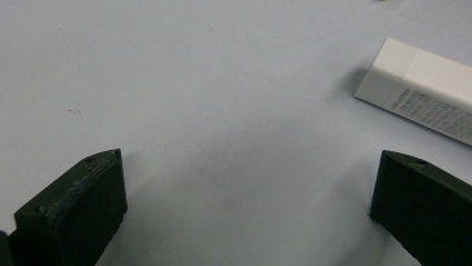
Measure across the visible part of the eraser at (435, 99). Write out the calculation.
Actual size ≈ 2.5 cm
Edges: (425, 125), (451, 59)
Apparent size = sqrt((451 - 425)^2 + (125 - 59)^2) = 71 px
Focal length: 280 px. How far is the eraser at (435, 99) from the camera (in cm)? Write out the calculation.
Depth = focal length * actual size / apparent size = 280 * 2.5 / 71 = 9.9 cm
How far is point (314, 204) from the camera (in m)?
0.101
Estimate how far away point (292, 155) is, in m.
0.110
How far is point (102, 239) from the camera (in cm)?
7.4
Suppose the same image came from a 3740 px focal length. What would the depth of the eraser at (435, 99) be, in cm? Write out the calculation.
Depth = focal length * actual size / apparent size = 3740 * 2.5 / 71 = 131.7 cm
